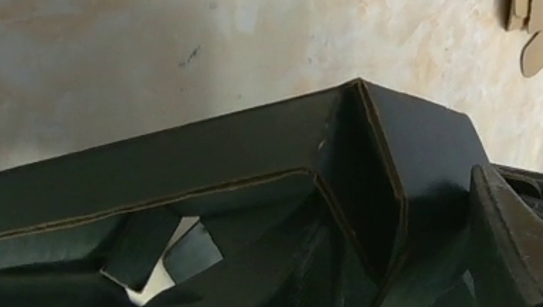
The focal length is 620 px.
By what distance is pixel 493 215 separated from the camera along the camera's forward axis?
0.353 feet

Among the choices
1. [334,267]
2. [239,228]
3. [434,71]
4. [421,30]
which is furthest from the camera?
[434,71]

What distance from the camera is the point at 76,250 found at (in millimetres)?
155

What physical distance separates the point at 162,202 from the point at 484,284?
2.66 inches

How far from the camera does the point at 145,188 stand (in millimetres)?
142

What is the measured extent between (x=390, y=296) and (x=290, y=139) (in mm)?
39

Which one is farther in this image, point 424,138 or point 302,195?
point 424,138

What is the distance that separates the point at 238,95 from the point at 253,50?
0.021 metres

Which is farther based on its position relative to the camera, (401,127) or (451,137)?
(451,137)

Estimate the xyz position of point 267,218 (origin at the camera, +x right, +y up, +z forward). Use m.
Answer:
(0.000, -0.013, 0.132)

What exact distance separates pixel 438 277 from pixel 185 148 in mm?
65

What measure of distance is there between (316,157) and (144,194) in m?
0.042

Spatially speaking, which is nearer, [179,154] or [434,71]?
[179,154]

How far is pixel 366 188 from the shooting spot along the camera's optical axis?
126mm

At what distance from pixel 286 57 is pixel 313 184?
178mm

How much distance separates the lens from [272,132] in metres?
0.132

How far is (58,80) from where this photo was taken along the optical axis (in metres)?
0.211

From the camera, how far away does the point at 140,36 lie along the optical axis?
22.7 cm

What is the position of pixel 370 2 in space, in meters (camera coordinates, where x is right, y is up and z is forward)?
(0.053, 0.083, 0.328)

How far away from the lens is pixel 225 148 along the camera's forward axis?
0.449 ft

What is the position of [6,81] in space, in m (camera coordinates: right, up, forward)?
(-0.075, 0.022, 0.199)

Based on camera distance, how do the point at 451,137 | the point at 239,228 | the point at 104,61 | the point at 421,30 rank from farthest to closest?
the point at 421,30 → the point at 104,61 → the point at 451,137 → the point at 239,228

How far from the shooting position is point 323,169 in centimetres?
11.7
